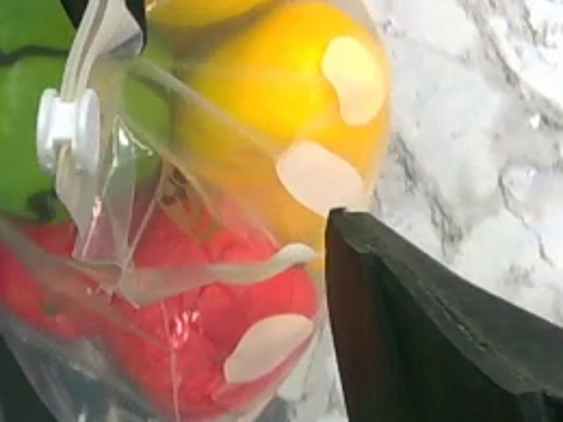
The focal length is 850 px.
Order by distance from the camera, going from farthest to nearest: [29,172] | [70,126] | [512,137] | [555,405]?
1. [512,137]
2. [29,172]
3. [70,126]
4. [555,405]

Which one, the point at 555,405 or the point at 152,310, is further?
the point at 152,310

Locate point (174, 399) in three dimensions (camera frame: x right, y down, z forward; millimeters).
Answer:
(-33, 57, 265)

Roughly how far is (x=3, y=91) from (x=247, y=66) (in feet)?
0.226

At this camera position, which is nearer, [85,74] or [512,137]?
[85,74]

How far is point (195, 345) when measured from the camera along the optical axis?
251 mm

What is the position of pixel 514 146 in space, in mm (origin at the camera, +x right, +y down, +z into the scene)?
(129, -38, 494)

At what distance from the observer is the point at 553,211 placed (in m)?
0.492

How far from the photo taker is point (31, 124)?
0.741ft

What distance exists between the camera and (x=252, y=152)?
0.791 ft

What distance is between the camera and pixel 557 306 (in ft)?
1.603

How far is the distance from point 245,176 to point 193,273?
31mm

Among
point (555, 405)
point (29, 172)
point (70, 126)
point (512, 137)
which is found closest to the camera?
point (555, 405)

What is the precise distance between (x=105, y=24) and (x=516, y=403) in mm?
123

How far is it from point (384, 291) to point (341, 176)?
14.6 cm

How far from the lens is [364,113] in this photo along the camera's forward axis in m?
0.263

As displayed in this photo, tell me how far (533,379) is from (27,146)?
0.585ft

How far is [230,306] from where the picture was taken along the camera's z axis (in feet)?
0.811

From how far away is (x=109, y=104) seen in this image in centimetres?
17.3

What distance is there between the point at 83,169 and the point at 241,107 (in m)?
0.084

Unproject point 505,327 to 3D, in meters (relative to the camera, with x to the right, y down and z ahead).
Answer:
(0.023, 0.012, 0.095)

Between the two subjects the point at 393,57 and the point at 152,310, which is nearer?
the point at 152,310

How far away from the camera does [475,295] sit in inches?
4.11
